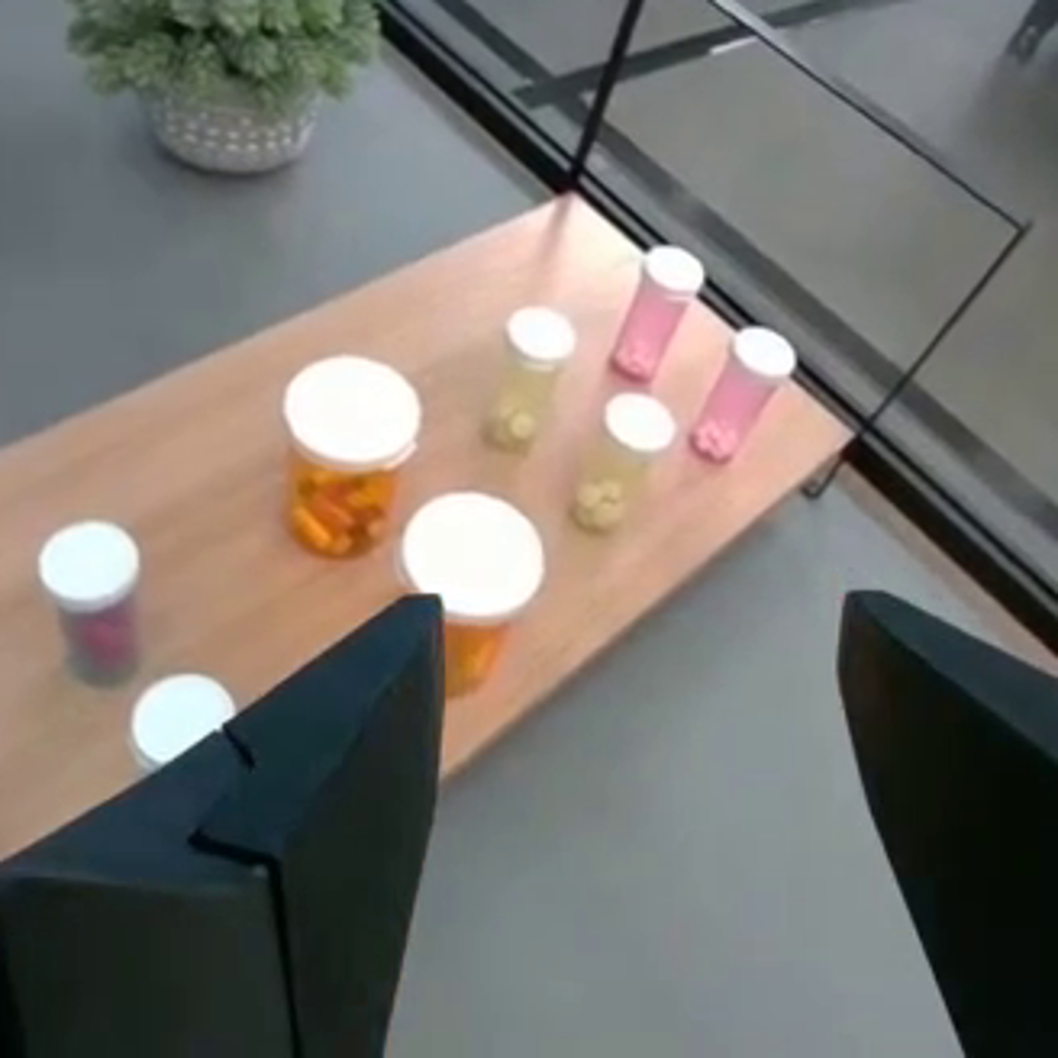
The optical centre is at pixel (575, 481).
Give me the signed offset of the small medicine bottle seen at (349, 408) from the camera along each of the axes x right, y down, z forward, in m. [-0.073, -0.024, 0.350]
